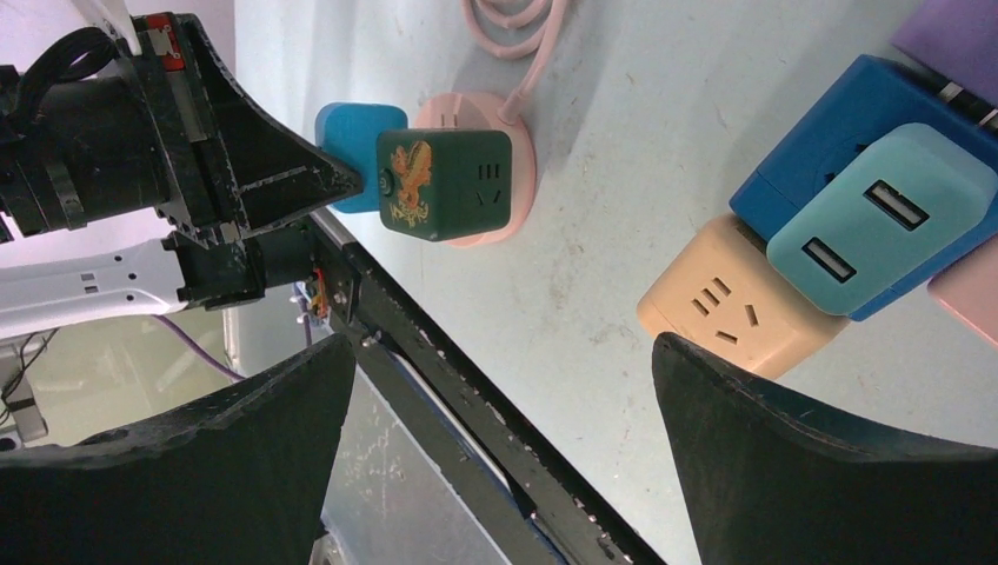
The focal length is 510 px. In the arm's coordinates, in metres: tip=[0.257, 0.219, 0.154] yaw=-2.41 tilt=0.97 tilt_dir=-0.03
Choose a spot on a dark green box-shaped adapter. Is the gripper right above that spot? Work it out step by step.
Dark green box-shaped adapter: at (445, 187)
Going straight down, the gripper lands at: (657, 286)
Offset right in the picture ~ -0.109 m
Offset up in the picture ~ 0.034 m
Picture right, in the arm's axes = (cos(yaw), sin(yaw)) = (cos(-2.41), sin(-2.41)) = (-0.744, -0.668)
Picture up, in the arm's axes = (-sin(yaw), cos(yaw)) = (0.668, -0.744)
Move = offset right * picture right + offset up * picture up = -0.109 * (-0.744, -0.668) + 0.034 * (0.668, -0.744) = (0.104, 0.048) m
New position = tip + move = (0.257, 0.219) + (0.104, 0.048) = (0.361, 0.267) m
Distance to move = sqrt(0.104**2 + 0.048**2) = 0.115 m
Lined up (within 0.02 m)? 0.115 >= 0.02, so no
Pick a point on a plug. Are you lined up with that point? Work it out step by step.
Plug: at (718, 299)
Going straight down, the gripper lands at: (657, 286)
Offset right in the picture ~ 0.025 m
Offset up in the picture ~ 0.000 m
Picture right, in the arm's axes = (cos(yaw), sin(yaw)) = (cos(-2.41), sin(-2.41)) = (-0.744, -0.668)
Picture up, in the arm's axes = (-sin(yaw), cos(yaw)) = (0.668, -0.744)
Move = offset right * picture right + offset up * picture up = 0.025 * (-0.744, -0.668) + 0.000 * (0.668, -0.744) = (-0.019, -0.017) m
New position = tip + move = (0.257, 0.219) + (-0.019, -0.017) = (0.238, 0.202) m
Distance to move = sqrt((-0.019)**2 + (-0.017)**2) = 0.025 m
Lined up (within 0.02 m)? 0.025 >= 0.02, so no
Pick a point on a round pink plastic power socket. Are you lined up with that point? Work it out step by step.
Round pink plastic power socket: at (452, 111)
Going straight down, the gripper lands at: (657, 286)
Offset right in the picture ~ -0.167 m
Offset up in the picture ~ 0.075 m
Picture right, in the arm's axes = (cos(yaw), sin(yaw)) = (cos(-2.41), sin(-2.41)) = (-0.744, -0.668)
Picture up, in the arm's axes = (-sin(yaw), cos(yaw)) = (0.668, -0.744)
Move = offset right * picture right + offset up * picture up = -0.167 * (-0.744, -0.668) + 0.075 * (0.668, -0.744) = (0.174, 0.056) m
New position = tip + move = (0.257, 0.219) + (0.174, 0.056) = (0.431, 0.275) m
Distance to move = sqrt(0.174**2 + 0.056**2) = 0.183 m
Lined up (within 0.02 m)? 0.183 >= 0.02, so no
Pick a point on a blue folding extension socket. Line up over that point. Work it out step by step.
Blue folding extension socket: at (351, 124)
Going straight down, the gripper lands at: (657, 286)
Offset right in the picture ~ -0.186 m
Offset up in the picture ~ 0.067 m
Picture right, in the arm's axes = (cos(yaw), sin(yaw)) = (cos(-2.41), sin(-2.41)) = (-0.744, -0.668)
Picture up, in the arm's axes = (-sin(yaw), cos(yaw)) = (0.668, -0.744)
Move = offset right * picture right + offset up * picture up = -0.186 * (-0.744, -0.668) + 0.067 * (0.668, -0.744) = (0.183, 0.074) m
New position = tip + move = (0.257, 0.219) + (0.183, 0.074) = (0.440, 0.293) m
Distance to move = sqrt(0.183**2 + 0.074**2) = 0.197 m
Lined up already (within 0.02 m)? 0.197 >= 0.02, so no
